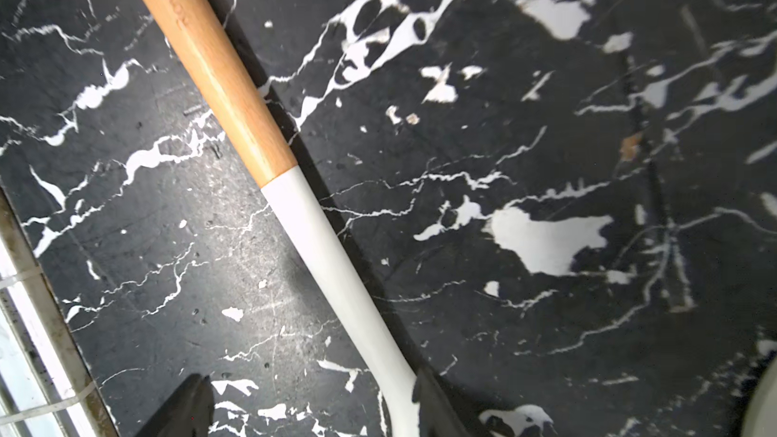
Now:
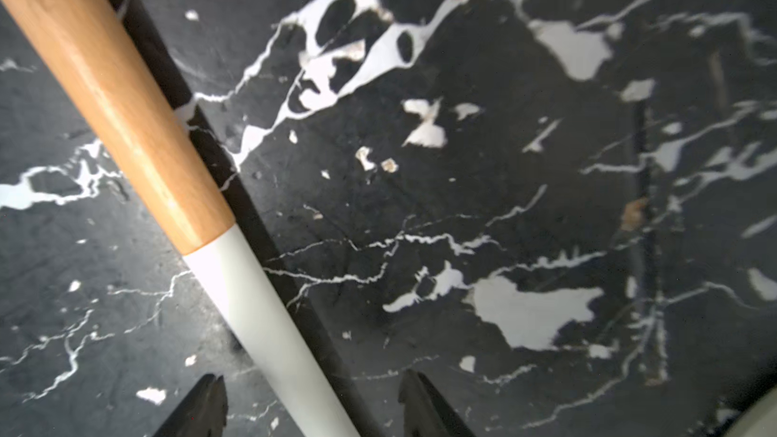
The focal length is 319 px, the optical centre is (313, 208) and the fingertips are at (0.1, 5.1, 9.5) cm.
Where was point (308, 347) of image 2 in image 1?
[355, 269]
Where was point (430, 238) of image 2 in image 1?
[449, 176]
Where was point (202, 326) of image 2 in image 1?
[272, 254]
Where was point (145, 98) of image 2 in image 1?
[240, 75]
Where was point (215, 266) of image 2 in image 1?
[283, 195]
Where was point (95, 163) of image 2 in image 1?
[202, 131]
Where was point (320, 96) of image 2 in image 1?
[358, 71]
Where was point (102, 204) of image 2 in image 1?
[205, 161]
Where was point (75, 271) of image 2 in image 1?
[184, 212]
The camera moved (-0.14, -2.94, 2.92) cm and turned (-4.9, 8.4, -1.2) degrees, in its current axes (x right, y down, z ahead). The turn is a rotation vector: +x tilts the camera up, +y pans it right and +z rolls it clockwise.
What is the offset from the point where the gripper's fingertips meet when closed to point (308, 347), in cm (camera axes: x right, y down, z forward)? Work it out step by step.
In image 1: (355, 269)
Lens distortion: small
Without the rotation = (355, 269) rotated by (4.9, -8.4, 1.2) degrees = (307, 241)
Shift in y = 241 - 347 = -106 px
Pixels from centre = 241 - 208 = 33 px
Depth = (focal length * move down - pixels from centre * move ahead) / shift = (319 * (-2.94) - 33 * 2.92) / (-106) = (-937.86 - 96.36) / (-106) = -1034.22 / (-106) = 9.8 cm
Right of the camera ≈ -0.1 cm
Down from the camera ≈ 4.0 cm
From the fingertips = (right, down, depth) - fingertips = (-0.1, 4.0, 9.8) - (0.1, 5.1, 9.5) = (-0.2, -1.1, 0.3) cm
Would the fingertips close on that exact spot? maybe
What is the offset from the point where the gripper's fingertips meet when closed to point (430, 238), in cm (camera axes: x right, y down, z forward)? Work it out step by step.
In image 1: (449, 176)
Lens distortion: small
Without the rotation = (449, 176) rotated by (4.9, -8.4, 1.2) degrees = (399, 153)
Shift in y = 153 - 238 = -85 px
Pixels from centre = 153 - 208 = -55 px
Depth = (focal length * move down - pixels from centre * move ahead) / shift = (319 * (-2.94) - (-55) * 2.92) / (-85) = (-937.86 - (-160.6)) / (-85) = -777.26 / (-85) = 9.1 cm
Right of the camera = (x - centre x) * depth / focal length = (430 - 313) * 9.1 / 319 = 3.3 cm
Down from the camera = (y - centre y) * depth / focal length = (238 - 208) * 9.1 / 319 = 0.9 cm
From the fingertips = (right, down, depth) - fingertips = (3.3, 0.9, 9.1) - (0.1, 5.1, 9.5) = (3.2, -4.2, -0.4) cm
Would the fingertips close on that exact spot? no
